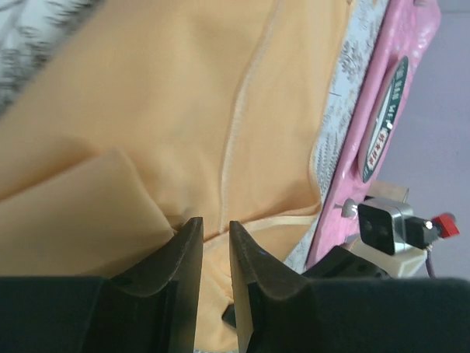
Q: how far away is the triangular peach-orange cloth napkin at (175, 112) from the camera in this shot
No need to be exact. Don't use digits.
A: one hundred fourteen millimetres
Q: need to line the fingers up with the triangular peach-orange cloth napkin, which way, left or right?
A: left
